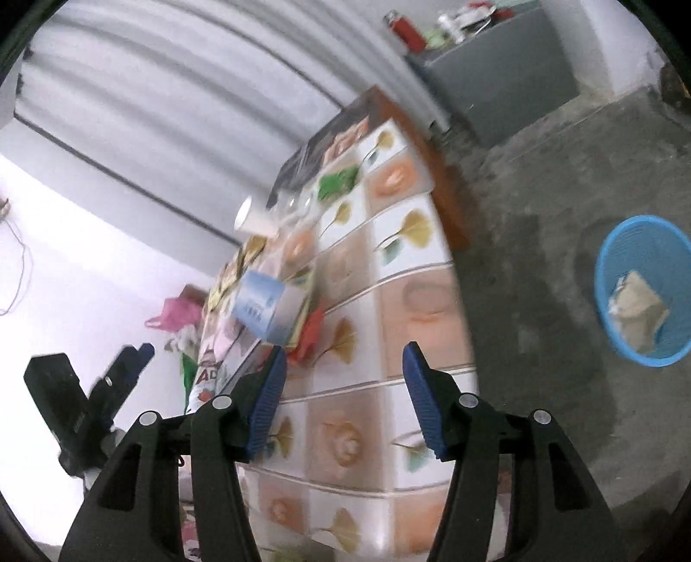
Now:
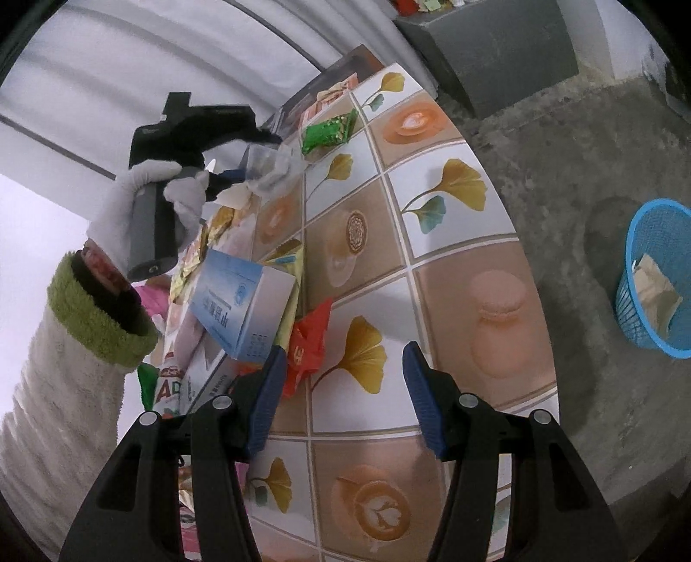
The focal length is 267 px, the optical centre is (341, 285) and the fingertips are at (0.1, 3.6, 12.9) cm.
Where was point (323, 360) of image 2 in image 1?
[318, 347]
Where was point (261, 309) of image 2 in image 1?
[282, 313]
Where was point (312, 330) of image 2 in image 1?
[312, 324]
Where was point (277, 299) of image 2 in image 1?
[293, 307]
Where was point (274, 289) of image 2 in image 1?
[291, 300]
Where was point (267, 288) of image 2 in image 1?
[286, 299]
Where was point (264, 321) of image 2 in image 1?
[284, 321]
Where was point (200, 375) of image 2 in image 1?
[235, 362]
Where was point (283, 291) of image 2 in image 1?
[297, 301]
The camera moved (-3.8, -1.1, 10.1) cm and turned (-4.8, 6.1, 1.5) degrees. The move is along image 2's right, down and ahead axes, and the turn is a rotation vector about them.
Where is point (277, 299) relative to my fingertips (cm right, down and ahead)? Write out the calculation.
In image 1: (293, 307)
Lens distortion: small
Corrected for the turn = (293, 307) rotated by (4.8, -6.1, -1.5) degrees = (264, 286)
Parallax in x = 264 - 277 = -13 px
Pixels from centre = 264 - 341 = -77 px
Depth = (focal length · move right - pixels from centre · move ahead) / parallax = (267 · (-3.8) - (-77) · 10.1) / (-13) = (-1014.6 - (-777.7)) / (-13) = -236.9 / (-13) = 18.2 cm
Right of the camera ≈ -4.5 cm
Down from the camera ≈ 1.0 cm
From the fingertips = (right, down, depth) - fingertips = (-4.5, 1.0, 18.2) - (0.1, 3.6, 12.9) = (-4.6, -2.6, 5.3) cm
Between the fingers? no
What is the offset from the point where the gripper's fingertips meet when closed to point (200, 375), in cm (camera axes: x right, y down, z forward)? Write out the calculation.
In image 1: (235, 362)
Lens distortion: too large to triangulate
Depth ≈ 25.3 cm
Right of the camera ≈ -15.6 cm
Down from the camera ≈ 10.0 cm
From the fingertips = (right, down, depth) - fingertips = (-15.6, 10.0, 25.3) - (0.1, 3.6, 12.9) = (-15.7, 6.4, 12.4) cm
Between the fingers? no
